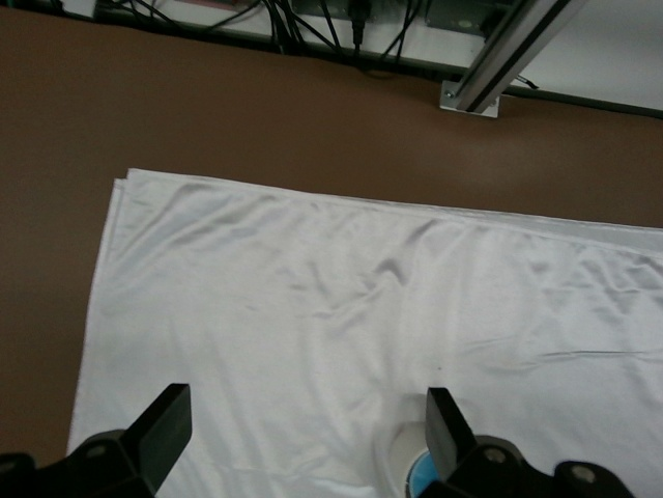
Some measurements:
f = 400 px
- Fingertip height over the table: 34 centimeters
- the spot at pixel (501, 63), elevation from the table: 12 centimeters
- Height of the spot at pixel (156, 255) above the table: 0 centimeters
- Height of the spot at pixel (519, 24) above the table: 18 centimeters
